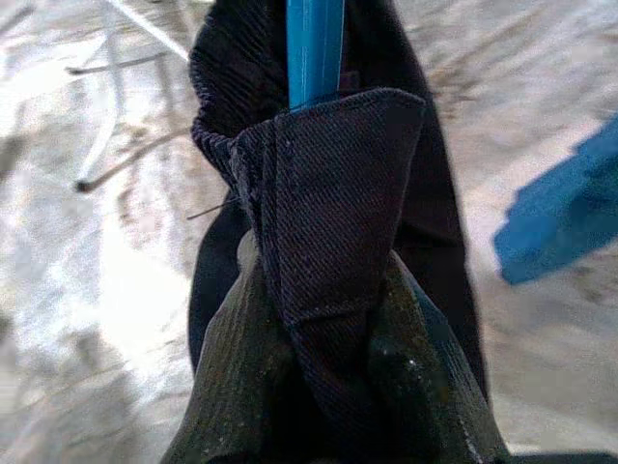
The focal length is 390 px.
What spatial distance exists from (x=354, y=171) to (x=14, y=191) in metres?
1.238

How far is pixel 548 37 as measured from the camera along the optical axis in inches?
38.99

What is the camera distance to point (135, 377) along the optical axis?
74.4 cm

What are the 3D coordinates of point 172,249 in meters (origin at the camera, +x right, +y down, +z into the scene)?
(-0.300, 0.049, 0.863)

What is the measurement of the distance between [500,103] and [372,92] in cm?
99.2

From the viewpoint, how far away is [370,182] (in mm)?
61

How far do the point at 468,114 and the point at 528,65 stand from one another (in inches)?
8.58

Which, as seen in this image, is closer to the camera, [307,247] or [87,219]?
[307,247]

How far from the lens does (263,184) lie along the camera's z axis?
0.206ft

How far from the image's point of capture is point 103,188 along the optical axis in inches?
38.42

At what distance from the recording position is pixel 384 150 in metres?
0.063

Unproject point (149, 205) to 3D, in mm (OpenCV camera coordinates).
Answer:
(-379, -52, 930)

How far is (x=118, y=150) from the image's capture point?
1.033 m

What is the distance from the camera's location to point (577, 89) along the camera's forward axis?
35.53 inches

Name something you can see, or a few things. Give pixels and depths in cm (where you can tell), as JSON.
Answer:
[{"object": "blue hanger bar", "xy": [315, 48]}, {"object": "dark fabric", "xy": [338, 193], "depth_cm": 6.0}]

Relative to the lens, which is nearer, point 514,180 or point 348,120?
point 348,120

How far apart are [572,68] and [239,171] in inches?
44.90
